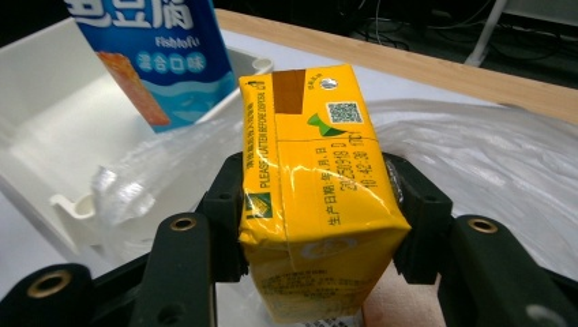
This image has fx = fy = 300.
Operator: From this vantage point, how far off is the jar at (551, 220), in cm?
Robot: No jar in view, so I can't say.
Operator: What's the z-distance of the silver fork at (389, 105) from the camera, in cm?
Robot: I don't see any silver fork in this image.
